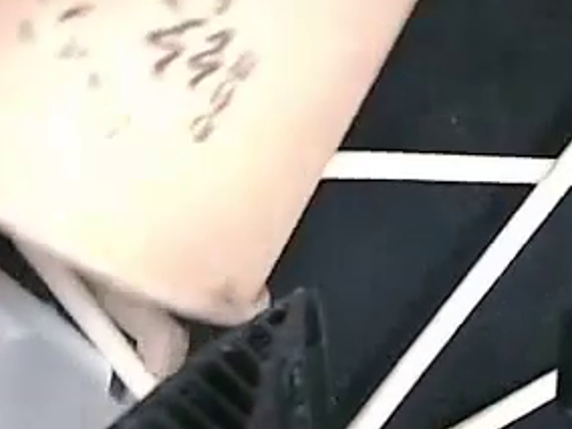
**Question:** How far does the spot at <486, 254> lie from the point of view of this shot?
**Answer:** 8.3 inches

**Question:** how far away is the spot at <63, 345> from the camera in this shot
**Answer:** 7.9 inches

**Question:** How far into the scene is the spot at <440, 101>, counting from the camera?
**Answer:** 7.8 inches

